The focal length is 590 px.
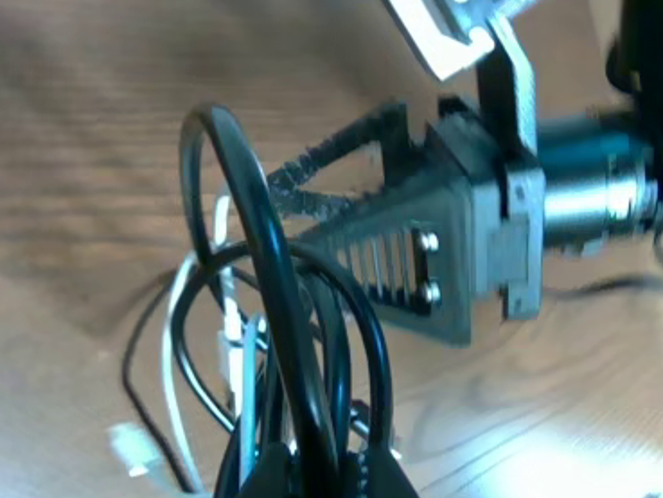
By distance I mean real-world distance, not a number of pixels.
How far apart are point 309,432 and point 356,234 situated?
12.2 centimetres

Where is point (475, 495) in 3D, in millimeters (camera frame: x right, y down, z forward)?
(136, 233, 543)

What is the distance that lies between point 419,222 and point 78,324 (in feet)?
0.76

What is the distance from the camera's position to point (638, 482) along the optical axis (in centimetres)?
76.1

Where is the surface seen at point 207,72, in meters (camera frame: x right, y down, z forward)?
(-0.088, -0.125, 0.419)

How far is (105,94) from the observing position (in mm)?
368

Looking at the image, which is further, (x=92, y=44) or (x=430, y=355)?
(x=430, y=355)

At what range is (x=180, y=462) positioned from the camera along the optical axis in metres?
0.36

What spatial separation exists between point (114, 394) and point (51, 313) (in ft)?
0.20

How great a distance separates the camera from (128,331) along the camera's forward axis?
354 mm

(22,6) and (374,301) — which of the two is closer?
(374,301)

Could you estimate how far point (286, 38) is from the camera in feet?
1.55

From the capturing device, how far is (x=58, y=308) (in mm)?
330

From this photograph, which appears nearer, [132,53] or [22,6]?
[22,6]

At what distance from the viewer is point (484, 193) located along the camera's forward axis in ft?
0.62

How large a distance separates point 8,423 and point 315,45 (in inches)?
14.14

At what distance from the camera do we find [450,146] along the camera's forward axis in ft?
0.68

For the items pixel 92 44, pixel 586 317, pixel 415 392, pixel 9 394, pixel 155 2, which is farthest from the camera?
pixel 586 317

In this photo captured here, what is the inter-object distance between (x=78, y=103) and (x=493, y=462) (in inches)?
18.93

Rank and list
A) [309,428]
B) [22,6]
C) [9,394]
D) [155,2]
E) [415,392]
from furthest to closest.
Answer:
1. [415,392]
2. [155,2]
3. [22,6]
4. [9,394]
5. [309,428]

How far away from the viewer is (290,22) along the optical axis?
479mm

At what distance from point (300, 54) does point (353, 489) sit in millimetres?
444

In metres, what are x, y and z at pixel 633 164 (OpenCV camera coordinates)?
(0.113, -0.032, 0.219)
